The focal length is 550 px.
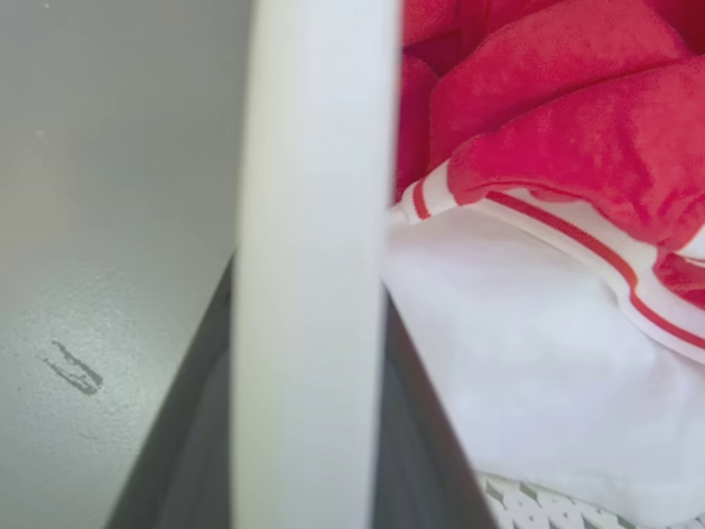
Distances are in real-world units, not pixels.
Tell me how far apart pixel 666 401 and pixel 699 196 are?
0.062m

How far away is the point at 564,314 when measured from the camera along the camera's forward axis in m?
0.156

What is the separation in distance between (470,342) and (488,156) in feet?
0.174

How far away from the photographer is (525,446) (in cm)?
17.1

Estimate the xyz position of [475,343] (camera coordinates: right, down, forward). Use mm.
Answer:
(33, 21, 160)

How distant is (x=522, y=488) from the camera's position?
0.582 feet

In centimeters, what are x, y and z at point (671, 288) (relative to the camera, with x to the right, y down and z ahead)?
(8.7, 0.6, 16.2)

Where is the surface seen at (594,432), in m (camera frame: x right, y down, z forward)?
(0.067, 0.046, 0.169)

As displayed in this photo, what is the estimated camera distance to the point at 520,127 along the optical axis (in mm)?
136

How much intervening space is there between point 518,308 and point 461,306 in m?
0.015

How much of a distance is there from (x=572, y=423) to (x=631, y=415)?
1.6 centimetres

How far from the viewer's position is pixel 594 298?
0.156m

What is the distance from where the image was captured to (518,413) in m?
0.167

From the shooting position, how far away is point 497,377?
164 millimetres

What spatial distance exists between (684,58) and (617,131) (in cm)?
2.4

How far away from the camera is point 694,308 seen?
166 mm

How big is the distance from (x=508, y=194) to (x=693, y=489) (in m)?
0.100

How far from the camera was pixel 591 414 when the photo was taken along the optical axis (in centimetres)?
16.8
